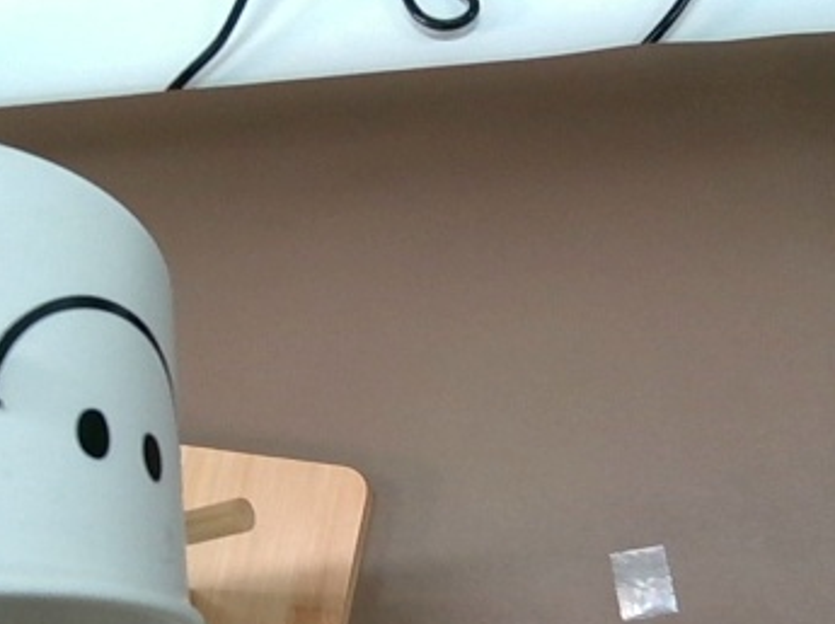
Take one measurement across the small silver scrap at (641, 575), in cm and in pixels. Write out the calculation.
Actual size ≈ 2.9 cm
Opposite edges: (637, 550), (650, 616)
Apparent size = √((650 - 637)² + (616 - 550)²) = 67 px
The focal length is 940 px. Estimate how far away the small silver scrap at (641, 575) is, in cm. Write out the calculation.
Depth = focal length · actual size / apparent size = 940 · 2.9 / 67 = 40.7 cm
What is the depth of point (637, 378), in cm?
43.8
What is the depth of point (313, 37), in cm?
52.7
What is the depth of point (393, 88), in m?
0.51
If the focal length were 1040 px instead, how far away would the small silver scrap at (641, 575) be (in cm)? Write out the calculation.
Depth = focal length · actual size / apparent size = 1040 · 2.9 / 67 = 45.0 cm
